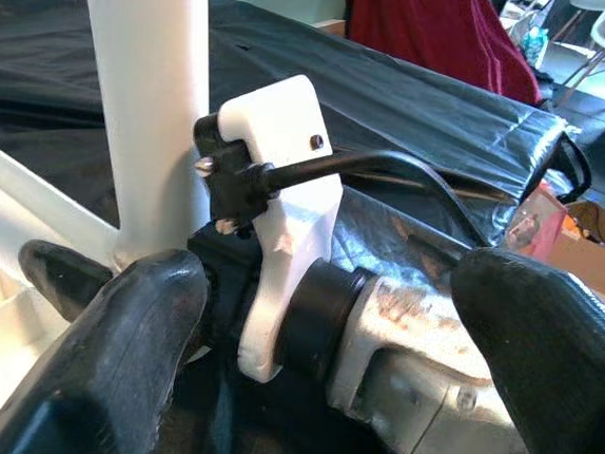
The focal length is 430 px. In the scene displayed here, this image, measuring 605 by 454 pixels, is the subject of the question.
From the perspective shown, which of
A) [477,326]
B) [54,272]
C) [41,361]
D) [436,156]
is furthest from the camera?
[436,156]

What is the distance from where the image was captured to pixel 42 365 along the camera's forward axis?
5.9 centimetres

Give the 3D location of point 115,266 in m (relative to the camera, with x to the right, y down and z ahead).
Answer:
(-0.086, 0.018, 0.193)

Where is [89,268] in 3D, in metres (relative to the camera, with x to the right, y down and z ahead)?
(-0.085, 0.017, 0.167)

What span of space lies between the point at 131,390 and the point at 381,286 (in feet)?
0.328

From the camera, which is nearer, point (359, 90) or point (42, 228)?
point (42, 228)

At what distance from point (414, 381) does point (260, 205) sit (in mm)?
77

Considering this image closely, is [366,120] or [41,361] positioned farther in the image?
[366,120]

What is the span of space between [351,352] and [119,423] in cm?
9.4

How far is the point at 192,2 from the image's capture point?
0.432ft

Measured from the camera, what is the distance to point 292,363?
14.9 cm

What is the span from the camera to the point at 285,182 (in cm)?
12.1

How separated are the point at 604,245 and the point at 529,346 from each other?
1.149m

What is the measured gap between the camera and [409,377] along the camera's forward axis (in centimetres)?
14.1

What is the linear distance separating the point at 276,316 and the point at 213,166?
0.052 metres

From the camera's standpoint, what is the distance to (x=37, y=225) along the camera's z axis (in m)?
0.237

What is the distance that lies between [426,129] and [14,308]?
424mm

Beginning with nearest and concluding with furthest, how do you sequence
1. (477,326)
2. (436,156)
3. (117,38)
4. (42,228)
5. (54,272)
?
1. (477,326)
2. (117,38)
3. (54,272)
4. (42,228)
5. (436,156)

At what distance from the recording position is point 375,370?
146mm

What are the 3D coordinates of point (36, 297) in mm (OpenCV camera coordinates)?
(-119, 31, 185)

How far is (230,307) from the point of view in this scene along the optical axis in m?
0.150

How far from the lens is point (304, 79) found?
14.8 centimetres

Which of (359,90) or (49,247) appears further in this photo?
(359,90)
